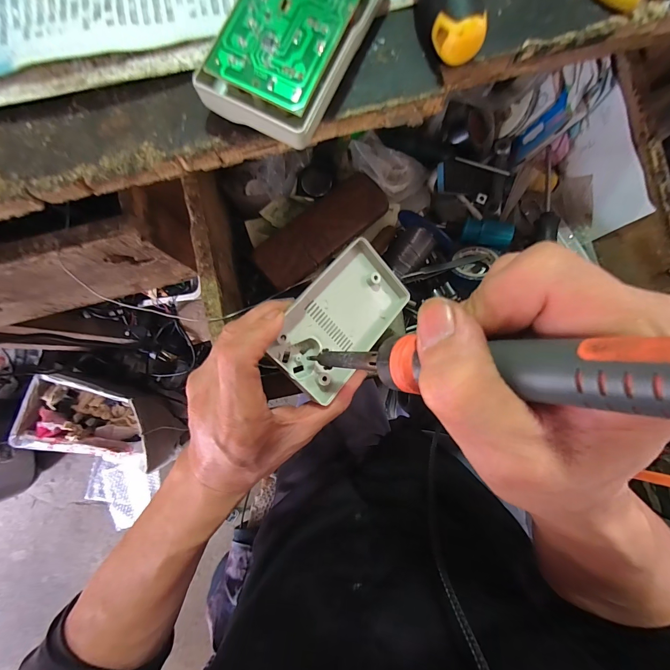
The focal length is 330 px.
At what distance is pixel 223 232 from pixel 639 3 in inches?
12.85

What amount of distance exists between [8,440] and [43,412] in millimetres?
97

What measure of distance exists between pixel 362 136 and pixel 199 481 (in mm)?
345

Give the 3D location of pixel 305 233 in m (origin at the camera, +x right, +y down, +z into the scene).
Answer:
(-0.029, -0.099, 0.321)

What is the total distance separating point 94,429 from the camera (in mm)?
827

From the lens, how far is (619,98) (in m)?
0.282

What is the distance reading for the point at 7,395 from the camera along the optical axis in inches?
34.43

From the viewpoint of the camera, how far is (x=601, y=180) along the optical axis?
1.032ft

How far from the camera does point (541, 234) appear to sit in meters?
0.340

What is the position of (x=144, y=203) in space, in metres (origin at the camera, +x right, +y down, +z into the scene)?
(-0.168, -0.117, 0.290)

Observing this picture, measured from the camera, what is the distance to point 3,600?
905 mm

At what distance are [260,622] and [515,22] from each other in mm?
447

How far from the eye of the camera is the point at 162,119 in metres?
0.187

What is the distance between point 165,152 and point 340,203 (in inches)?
7.19

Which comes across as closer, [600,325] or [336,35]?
[600,325]

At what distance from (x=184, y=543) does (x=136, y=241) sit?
237mm

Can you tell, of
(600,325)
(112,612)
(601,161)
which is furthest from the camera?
(601,161)

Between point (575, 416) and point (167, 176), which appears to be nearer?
point (575, 416)

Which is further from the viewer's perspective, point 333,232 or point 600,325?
point 333,232

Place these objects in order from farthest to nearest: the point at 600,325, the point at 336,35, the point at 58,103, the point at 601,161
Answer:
the point at 601,161
the point at 58,103
the point at 336,35
the point at 600,325

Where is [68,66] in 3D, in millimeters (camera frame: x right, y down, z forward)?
(-151, -153, 186)

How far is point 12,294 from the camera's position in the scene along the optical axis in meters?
0.306

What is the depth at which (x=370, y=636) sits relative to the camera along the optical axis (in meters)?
0.212
